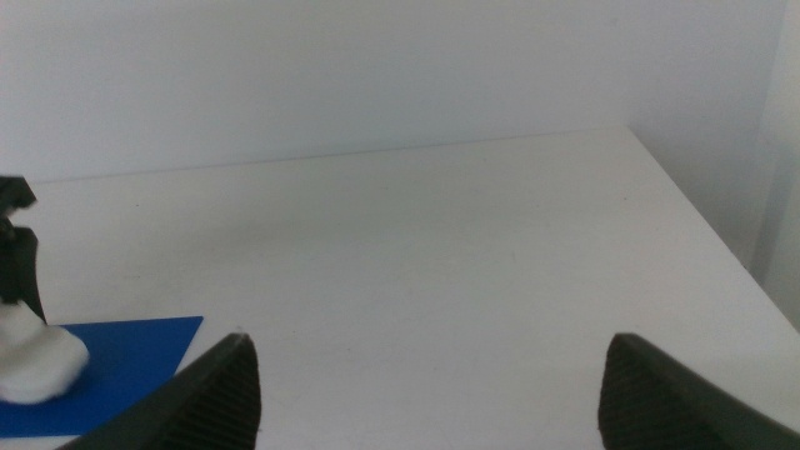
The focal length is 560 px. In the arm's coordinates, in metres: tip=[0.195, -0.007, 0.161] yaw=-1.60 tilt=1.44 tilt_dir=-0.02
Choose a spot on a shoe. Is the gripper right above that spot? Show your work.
Shoe: pixel (35, 358)
Going straight down, the gripper lands: below the image
Gap right in the image ≈ -0.237 m
Gap up in the image ≈ 0.169 m
Image right, in the arm's axes = (cos(yaw), sin(yaw)) = (cos(-1.60), sin(-1.60)) = (-0.029, -1.000)
Image up, in the arm's axes = (-sin(yaw), cos(yaw)) = (1.000, -0.029)
Move = gap right * image right + gap up * image up = -0.237 * (-0.029, -1.000) + 0.169 * (1.000, -0.029) = (0.176, 0.232) m
Target = tip + move = (0.195, -0.007) + (0.176, 0.232) = (0.371, 0.225) m
Distance to move = sqrt(0.176^2 + 0.232^2) = 0.291 m
Lined up (within 0.02 m)? 0.291 >= 0.02, so no
